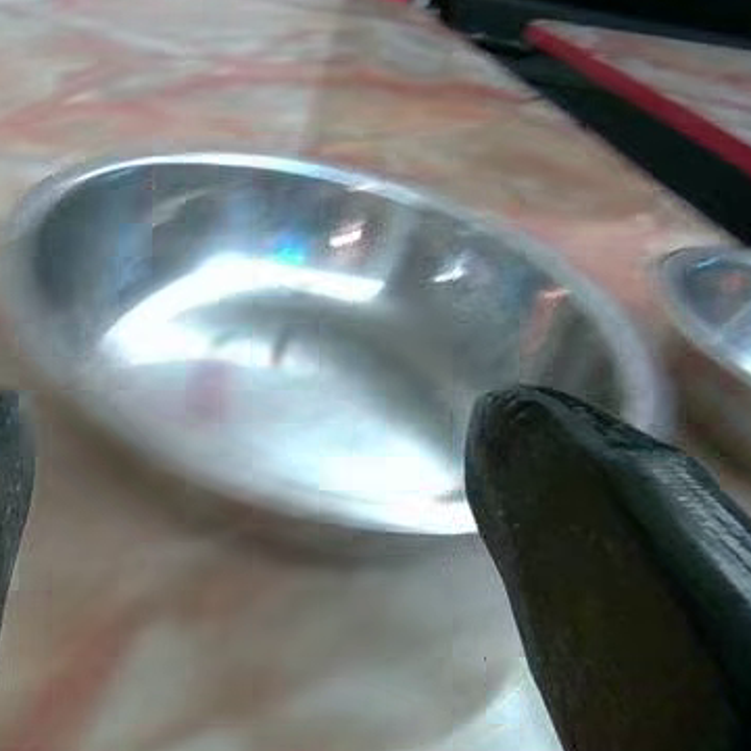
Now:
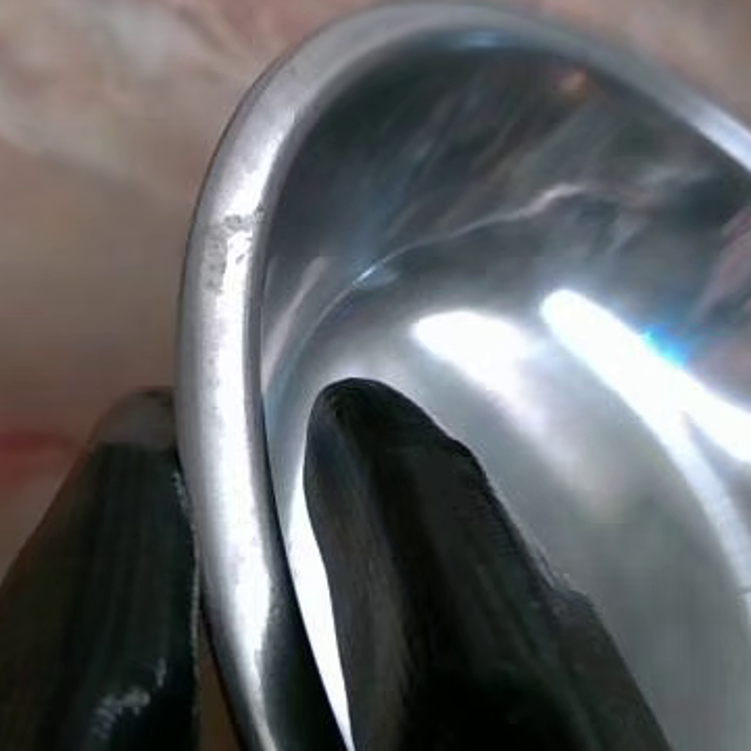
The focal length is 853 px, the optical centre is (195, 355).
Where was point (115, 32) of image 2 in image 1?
[27, 175]
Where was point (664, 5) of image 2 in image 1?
[422, 144]
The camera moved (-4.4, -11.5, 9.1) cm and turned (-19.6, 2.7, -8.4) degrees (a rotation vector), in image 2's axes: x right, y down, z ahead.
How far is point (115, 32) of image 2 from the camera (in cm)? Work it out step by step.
Same point in image 1: (27, 175)
Lens distortion: small
With the camera's turn undone = (27, 175) rotated by (19.6, -2.7, 8.4) degrees = (12, -203)
Disparity in y = -203 - 32 = -235 px
Pixels from centre = -203 - 355 = -558 px
Depth = (focal length × move down - pixels from centre × move ahead) / disparity = (853 × (-11.5) - (-558) × 9.1) / (-235) = (-9809.5 - (-5077.8)) / (-235) = -4731.7 / (-235) = 20.1 cm
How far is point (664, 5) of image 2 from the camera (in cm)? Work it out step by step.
Same point in image 1: (422, 144)
Lens distortion: small
With the camera's turn undone = (422, 144) rotated by (19.6, -2.7, 8.4) degrees = (466, -162)
Disparity in x = 466 - 664 = -198 px
Pixels from centre = 466 - 195 = 271 px
Depth = (focal length × move right - pixels from centre × move ahead) / disparity = (853 × (-4.4) - 271 × 9.1) / (-198) = (-3753.2 - 2466.1) / (-198) = -6219.3 / (-198) = 31.4 cm
